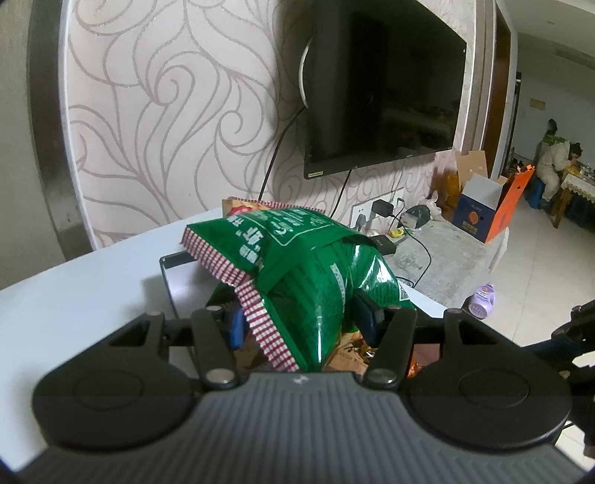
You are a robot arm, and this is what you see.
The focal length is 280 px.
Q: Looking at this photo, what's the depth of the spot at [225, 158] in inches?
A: ~21.0 inches
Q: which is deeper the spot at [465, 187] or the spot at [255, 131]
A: the spot at [465, 187]
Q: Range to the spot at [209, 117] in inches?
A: ~18.5 inches
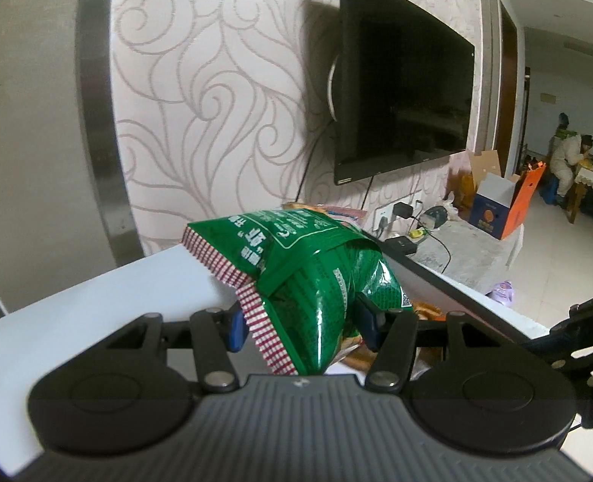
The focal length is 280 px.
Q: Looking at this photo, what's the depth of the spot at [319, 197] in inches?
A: ~29.6 inches
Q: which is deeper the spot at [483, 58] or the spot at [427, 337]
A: the spot at [483, 58]
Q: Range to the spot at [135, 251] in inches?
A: ~16.9 inches
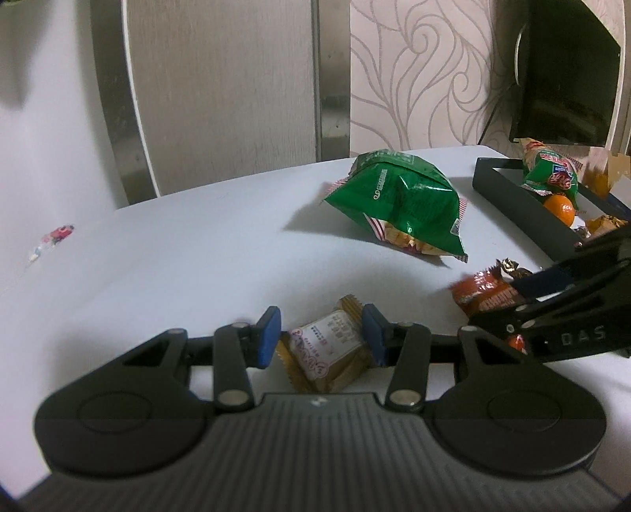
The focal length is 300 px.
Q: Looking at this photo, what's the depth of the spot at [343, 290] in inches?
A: ~8.4 inches
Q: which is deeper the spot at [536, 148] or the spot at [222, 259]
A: the spot at [536, 148]
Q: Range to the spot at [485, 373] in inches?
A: ~2.4 inches
